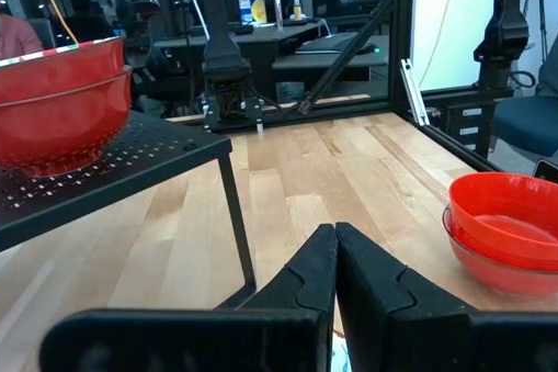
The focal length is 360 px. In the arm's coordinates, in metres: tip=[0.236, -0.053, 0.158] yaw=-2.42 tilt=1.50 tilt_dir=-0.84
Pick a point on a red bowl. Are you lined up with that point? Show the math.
Red bowl: pixel (38, 91)
Spot straight below the gripper: below the picture
Error right in the picture: about -0.148 m
Error up in the picture: about 0.094 m
Picture right, in the arm's axes = (cos(yaw), sin(yaw)) = (cos(-2.42), sin(-2.42)) = (-0.751, -0.661)
Picture up, in the arm's axes = (-sin(yaw), cos(yaw)) = (0.661, -0.751)
Move = error right * picture right + error up * picture up = -0.148 * (-0.751, -0.661) + 0.094 * (0.661, -0.751) = (0.173, 0.027) m
Goal = tip + move = (0.236, -0.053) + (0.173, 0.027) = (0.409, -0.026) m
Length of the move = sqrt(0.173^2 + 0.027^2) = 0.175 m
Lined up (within 0.02 m)? 0.175 >= 0.02, so no
